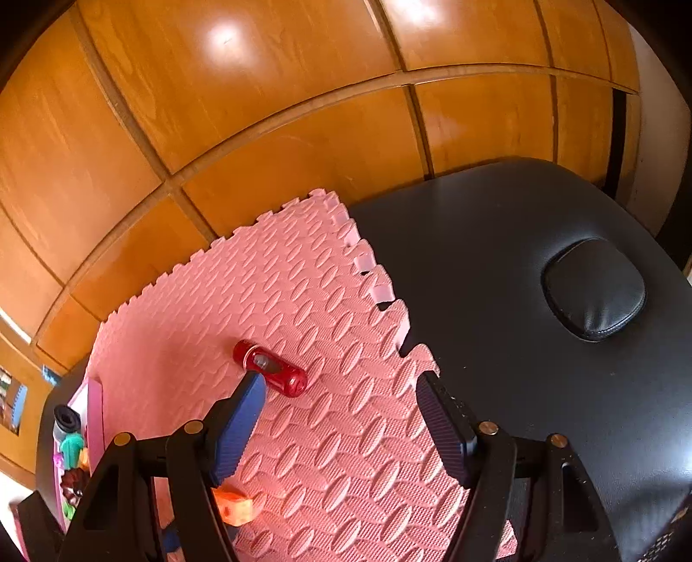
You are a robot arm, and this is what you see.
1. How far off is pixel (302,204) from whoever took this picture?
~0.374 meters
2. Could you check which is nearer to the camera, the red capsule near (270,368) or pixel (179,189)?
the red capsule near (270,368)
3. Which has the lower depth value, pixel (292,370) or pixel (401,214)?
pixel (292,370)
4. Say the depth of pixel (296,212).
~0.363 meters
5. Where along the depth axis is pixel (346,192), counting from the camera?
~0.407 meters
